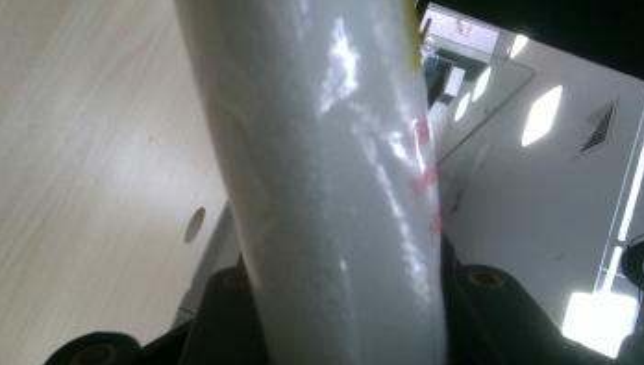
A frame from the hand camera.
distance camera point 565,75
Report lengths in cm. Round it. Say it as you would aloud. Three hundred seventeen centimetres
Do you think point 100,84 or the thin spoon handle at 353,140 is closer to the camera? Not in the image
Which of the bag at 345,197 and point 609,317 is at the front, depth-wise? The bag at 345,197
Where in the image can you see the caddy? Not in this picture
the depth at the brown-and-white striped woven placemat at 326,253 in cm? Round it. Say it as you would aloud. Brown-and-white striped woven placemat not visible
Is the distance from the camera to point 89,191 greater than the distance to point 95,43? Answer yes or no. Yes
